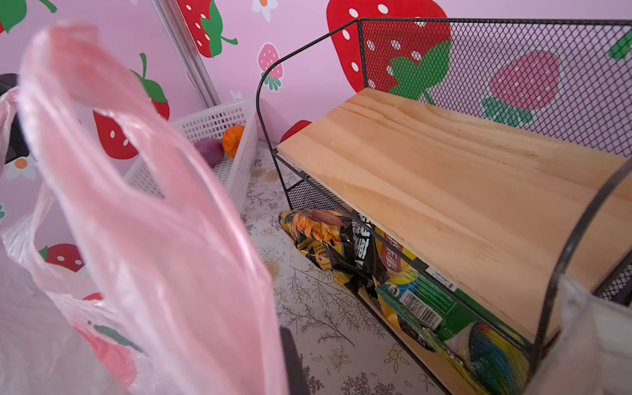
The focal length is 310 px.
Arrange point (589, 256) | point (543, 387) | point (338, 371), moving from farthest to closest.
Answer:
point (338, 371) → point (589, 256) → point (543, 387)

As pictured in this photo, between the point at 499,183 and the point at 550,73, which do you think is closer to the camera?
the point at 499,183

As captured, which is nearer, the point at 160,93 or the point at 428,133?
the point at 428,133

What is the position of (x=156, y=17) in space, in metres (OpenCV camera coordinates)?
(-0.361, -0.383, 0.624)

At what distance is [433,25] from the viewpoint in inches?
15.04

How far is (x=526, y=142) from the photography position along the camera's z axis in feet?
0.896

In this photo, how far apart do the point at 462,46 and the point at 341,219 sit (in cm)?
24.1

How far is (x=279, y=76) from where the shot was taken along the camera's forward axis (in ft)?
1.939

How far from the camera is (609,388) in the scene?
148 millimetres

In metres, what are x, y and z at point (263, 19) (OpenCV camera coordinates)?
(-0.096, -0.302, 0.522)

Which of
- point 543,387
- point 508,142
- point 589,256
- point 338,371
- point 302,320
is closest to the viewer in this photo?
point 543,387

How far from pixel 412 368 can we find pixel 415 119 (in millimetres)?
238

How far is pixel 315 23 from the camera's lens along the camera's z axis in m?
0.473

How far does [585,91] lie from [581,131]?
4.4 centimetres

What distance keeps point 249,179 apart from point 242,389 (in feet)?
1.802

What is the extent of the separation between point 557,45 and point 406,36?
6.08 inches

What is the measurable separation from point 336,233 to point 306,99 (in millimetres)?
333

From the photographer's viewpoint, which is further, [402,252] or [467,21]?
[467,21]

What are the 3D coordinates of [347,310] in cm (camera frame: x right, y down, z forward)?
(3.5, 12.7, 39.4)

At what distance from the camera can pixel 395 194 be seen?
0.883 ft

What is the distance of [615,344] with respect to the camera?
0.447 feet

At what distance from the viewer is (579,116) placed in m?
0.363

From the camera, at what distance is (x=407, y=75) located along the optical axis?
443mm
